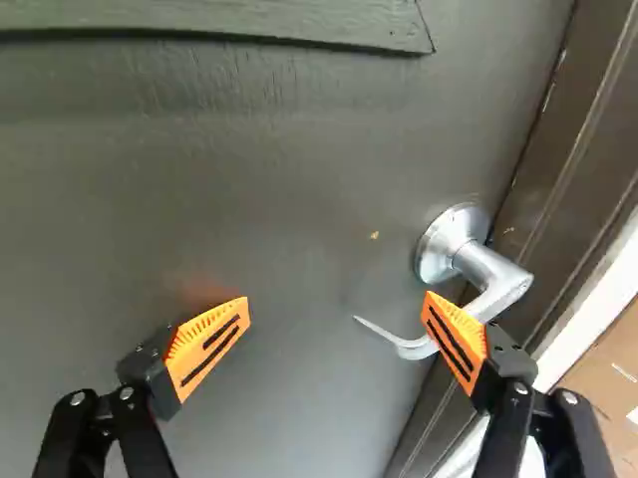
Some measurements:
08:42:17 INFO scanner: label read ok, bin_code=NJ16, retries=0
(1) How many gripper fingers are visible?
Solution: Two
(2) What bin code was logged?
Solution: NJ16
(3) From where the camera sits, does the silver lever handle at (488, 266) lie nearer than the spot at (151, 172)?
Solution: nope
(4) Let me know the depth of the spot at (239, 225). [millimeters] Reply in plain English.
Solution: Depth: 135 mm.
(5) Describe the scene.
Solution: A gripper with orange and black fingers is held open in front of a dark grey door. A silver lever handle is on the right side of the door, partly behind the right finger. Beyond the dark frame, something brown that looks like cardboard is visible at the right edge.
(6) What's the straight distance from the spot at (306, 37) over to the silver lever handle at (488, 266) in millimeters? Reply in plain English.
Solution: ~199 mm
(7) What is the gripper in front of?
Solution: A dark grey door
